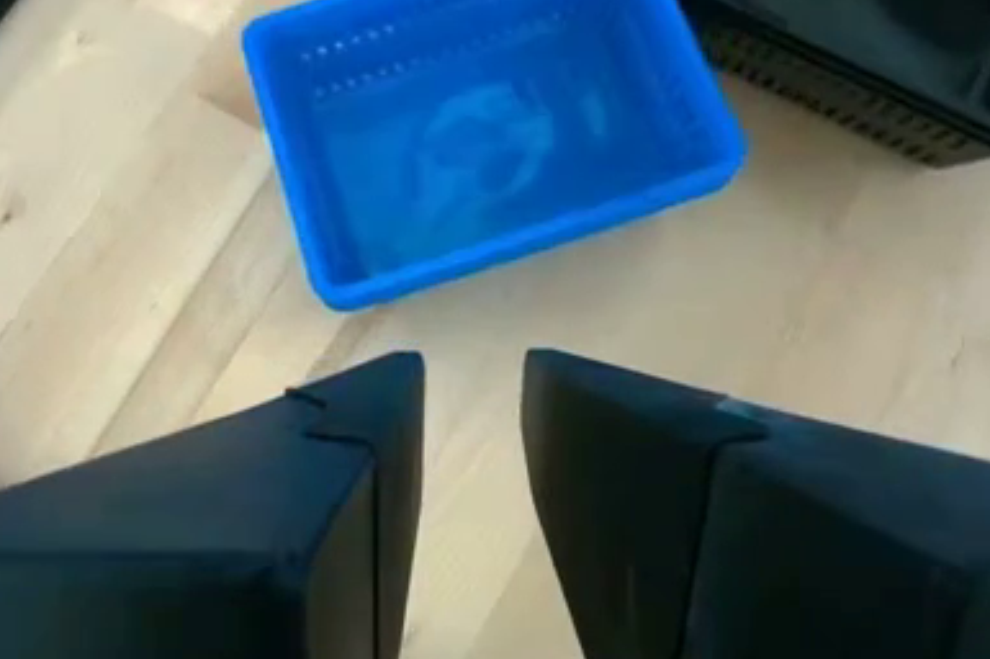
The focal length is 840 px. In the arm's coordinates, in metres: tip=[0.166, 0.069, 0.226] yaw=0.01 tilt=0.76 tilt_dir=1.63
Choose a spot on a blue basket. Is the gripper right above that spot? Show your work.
Blue basket: at (500, 117)
Going straight down, the gripper lands at: (450, 540)
Offset right in the image: about 0.026 m
Offset up in the image: about 0.172 m
Image right, in the arm's axes = (cos(yaw), sin(yaw)) = (cos(0.01), sin(0.01)) = (1.000, 0.010)
Image up, in the arm's axes = (-sin(yaw), cos(yaw)) = (-0.010, 1.000)
Move = offset right * image right + offset up * image up = 0.026 * (1.000, 0.010) + 0.172 * (-0.010, 1.000) = (0.024, 0.172) m
New position = tip + move = (0.166, 0.069) + (0.024, 0.172) = (0.190, 0.241) m
Distance to move = sqrt(0.024^2 + 0.172^2) = 0.174 m
Lined up (within 0.02 m)? 0.174 >= 0.02, so no
